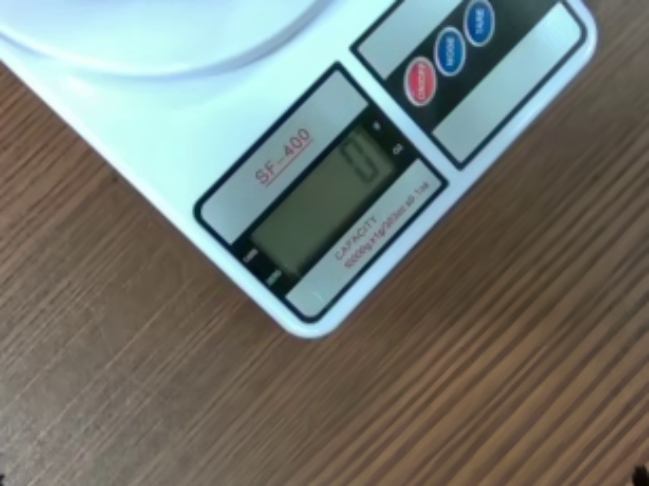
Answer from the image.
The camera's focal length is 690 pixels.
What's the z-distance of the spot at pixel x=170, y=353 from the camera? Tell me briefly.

24.0cm or so.

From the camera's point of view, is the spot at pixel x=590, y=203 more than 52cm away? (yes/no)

no

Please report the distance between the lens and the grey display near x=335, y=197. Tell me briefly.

Depth: 22.6cm.

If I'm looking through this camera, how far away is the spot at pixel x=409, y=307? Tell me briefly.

24.9cm, roughly.

